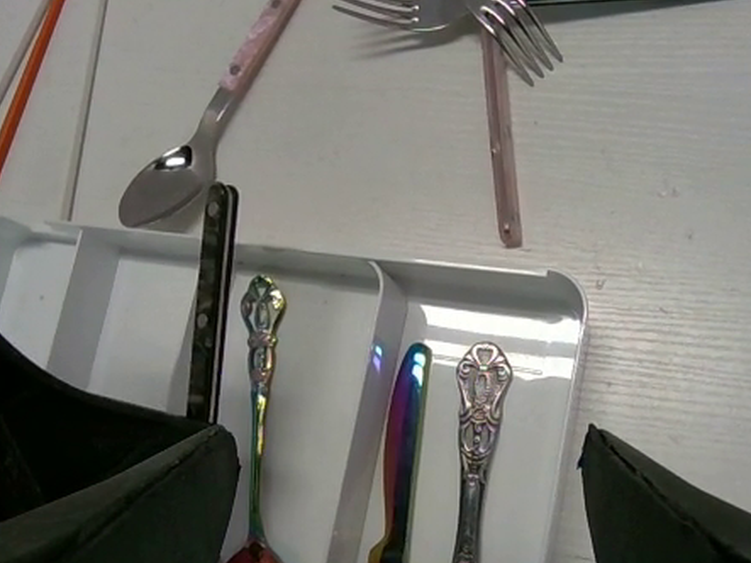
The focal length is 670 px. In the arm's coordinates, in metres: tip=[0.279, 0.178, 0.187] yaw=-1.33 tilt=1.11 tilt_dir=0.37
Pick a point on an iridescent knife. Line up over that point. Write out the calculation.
Iridescent knife: pixel (395, 529)
Where the gripper would land: (518, 478)
Gap right in the image ≈ -0.059 m
Gap up in the image ≈ -0.024 m
Image right, in the arm's axes = (cos(yaw), sin(yaw)) = (cos(-1.33), sin(-1.33)) = (0.238, -0.971)
Image up, in the arm's axes = (-sin(yaw), cos(yaw)) = (0.971, 0.238)
Move = gap right * image right + gap up * image up = -0.059 * (0.238, -0.971) + (-0.024) * (0.971, 0.238) = (-0.037, 0.052) m
Goal = tip + move = (0.279, 0.178) + (-0.037, 0.052) = (0.242, 0.230) m
Length of the move = sqrt((-0.037)^2 + 0.052^2) = 0.064 m
Lined up already (within 0.02 m)? 0.064 >= 0.02, so no
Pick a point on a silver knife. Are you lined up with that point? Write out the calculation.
Silver knife: pixel (468, 497)
Where the gripper would land: (518, 478)
Gap right in the image ≈ -0.024 m
Gap up in the image ≈ -0.009 m
Image right, in the arm's axes = (cos(yaw), sin(yaw)) = (cos(-1.33), sin(-1.33)) = (0.238, -0.971)
Image up, in the arm's axes = (-sin(yaw), cos(yaw)) = (0.971, 0.238)
Move = gap right * image right + gap up * image up = -0.024 * (0.238, -0.971) + (-0.009) * (0.971, 0.238) = (-0.014, 0.021) m
Goal = tip + move = (0.279, 0.178) + (-0.014, 0.021) = (0.265, 0.199) m
Length of the move = sqrt((-0.014)^2 + 0.021^2) = 0.025 m
Lined up (within 0.02 m)? 0.025 >= 0.02, so no
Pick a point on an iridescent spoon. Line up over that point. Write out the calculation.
Iridescent spoon: pixel (251, 514)
Where the gripper would land: (518, 478)
Gap right in the image ≈ -0.134 m
Gap up in the image ≈ -0.018 m
Image right, in the arm's axes = (cos(yaw), sin(yaw)) = (cos(-1.33), sin(-1.33)) = (0.238, -0.971)
Image up, in the arm's axes = (-sin(yaw), cos(yaw)) = (0.971, 0.238)
Move = gap right * image right + gap up * image up = -0.134 * (0.238, -0.971) + (-0.018) * (0.971, 0.238) = (-0.049, 0.126) m
Goal = tip + move = (0.279, 0.178) + (-0.049, 0.126) = (0.230, 0.304) m
Length of the move = sqrt((-0.049)^2 + 0.126^2) = 0.135 m
Lined up already (within 0.02 m)? 0.135 >= 0.02, so no
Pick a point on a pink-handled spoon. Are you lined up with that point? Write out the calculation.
Pink-handled spoon: pixel (233, 90)
Where the gripper would land: (518, 478)
Gap right in the image ≈ -0.158 m
Gap up in the image ≈ 0.223 m
Image right, in the arm's axes = (cos(yaw), sin(yaw)) = (cos(-1.33), sin(-1.33)) = (0.238, -0.971)
Image up, in the arm's axes = (-sin(yaw), cos(yaw)) = (0.971, 0.238)
Move = gap right * image right + gap up * image up = -0.158 * (0.238, -0.971) + 0.223 * (0.971, 0.238) = (0.179, 0.206) m
Goal = tip + move = (0.279, 0.178) + (0.179, 0.206) = (0.458, 0.384) m
Length of the move = sqrt(0.179^2 + 0.206^2) = 0.273 m
Lined up (within 0.02 m)? 0.273 >= 0.02, so no
